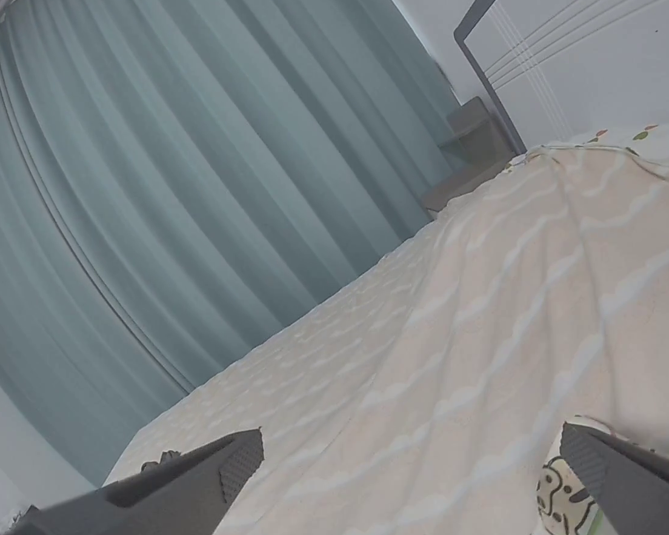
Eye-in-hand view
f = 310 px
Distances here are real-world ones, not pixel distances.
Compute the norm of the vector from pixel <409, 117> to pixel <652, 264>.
122.4 centimeters
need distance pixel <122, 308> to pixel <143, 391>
46.2 centimeters
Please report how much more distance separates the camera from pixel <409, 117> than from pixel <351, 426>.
83.9 centimeters
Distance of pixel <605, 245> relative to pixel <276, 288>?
122.0 centimeters
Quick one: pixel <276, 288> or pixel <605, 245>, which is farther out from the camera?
pixel <276, 288>
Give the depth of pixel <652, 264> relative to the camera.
12.5 centimeters
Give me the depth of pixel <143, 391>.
149.1 centimeters
